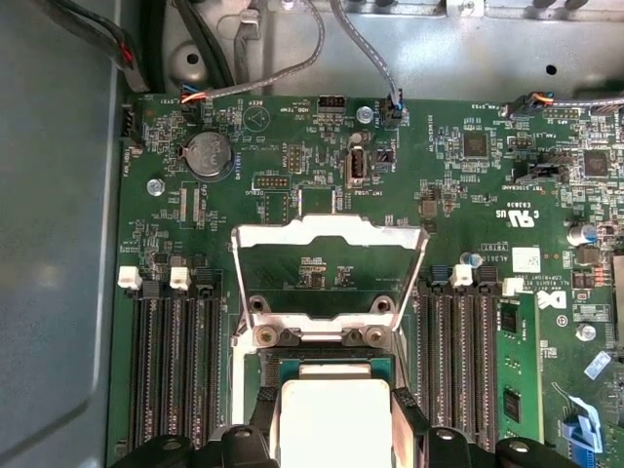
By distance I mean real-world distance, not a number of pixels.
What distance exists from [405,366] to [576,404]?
3.01 inches

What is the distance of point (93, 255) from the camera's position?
0.155m

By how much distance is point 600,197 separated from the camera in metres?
0.179

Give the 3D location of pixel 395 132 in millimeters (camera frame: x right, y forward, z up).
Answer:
(38, 179, 50)

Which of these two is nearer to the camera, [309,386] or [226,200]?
[309,386]

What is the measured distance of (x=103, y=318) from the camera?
16.2cm

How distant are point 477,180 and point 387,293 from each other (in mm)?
67

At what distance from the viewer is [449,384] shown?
0.166 metres

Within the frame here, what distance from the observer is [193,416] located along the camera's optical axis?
16.3 cm

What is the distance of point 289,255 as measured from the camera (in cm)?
17.2

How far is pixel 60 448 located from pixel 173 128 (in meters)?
0.134

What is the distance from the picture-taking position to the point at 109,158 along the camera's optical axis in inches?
6.56

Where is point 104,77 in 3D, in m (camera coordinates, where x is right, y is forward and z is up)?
(-0.088, 0.162, 0.068)

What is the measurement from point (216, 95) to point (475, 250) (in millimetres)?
131

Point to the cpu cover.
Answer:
(331, 239)

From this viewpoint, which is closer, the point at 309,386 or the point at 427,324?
the point at 309,386

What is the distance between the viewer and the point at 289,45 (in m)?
0.197

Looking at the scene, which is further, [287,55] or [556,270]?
[287,55]
